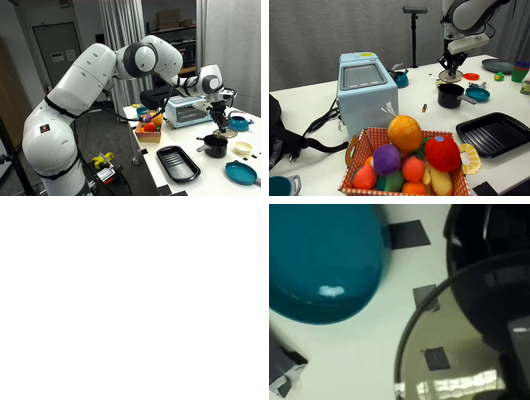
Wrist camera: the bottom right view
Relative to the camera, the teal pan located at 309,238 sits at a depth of 31.8 centimetres.
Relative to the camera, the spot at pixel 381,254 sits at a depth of 30.4 centimetres.
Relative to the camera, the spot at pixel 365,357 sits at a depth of 35.2 centimetres.
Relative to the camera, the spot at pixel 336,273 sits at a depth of 32.3 centimetres.
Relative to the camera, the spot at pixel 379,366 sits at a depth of 35.1 centimetres.
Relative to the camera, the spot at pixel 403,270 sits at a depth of 31.0 centimetres.
